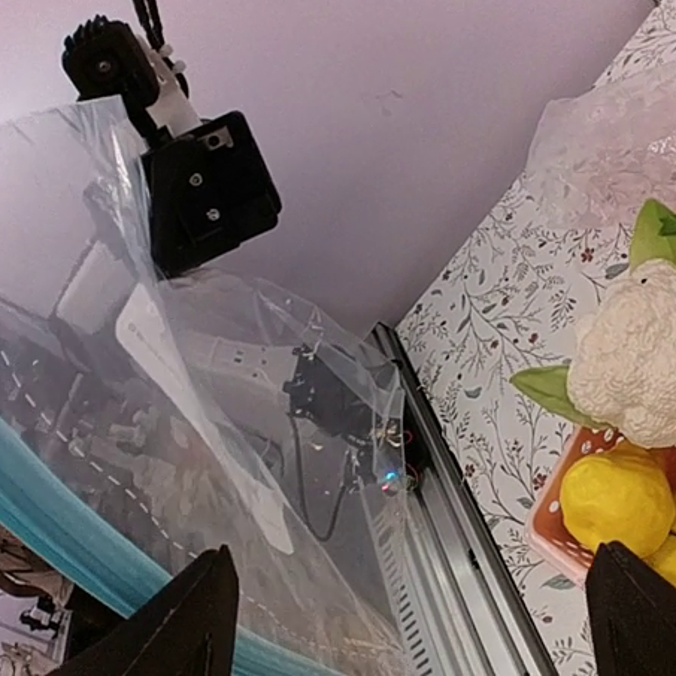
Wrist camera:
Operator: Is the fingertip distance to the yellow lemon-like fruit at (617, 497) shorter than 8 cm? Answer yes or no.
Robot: No.
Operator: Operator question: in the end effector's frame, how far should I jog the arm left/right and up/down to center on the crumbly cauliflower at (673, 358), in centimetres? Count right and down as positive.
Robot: 13.0, 2.7
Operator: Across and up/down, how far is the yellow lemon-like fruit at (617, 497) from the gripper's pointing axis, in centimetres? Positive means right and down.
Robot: 11.5, 11.1
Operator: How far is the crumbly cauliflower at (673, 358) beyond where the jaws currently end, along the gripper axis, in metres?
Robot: 0.131
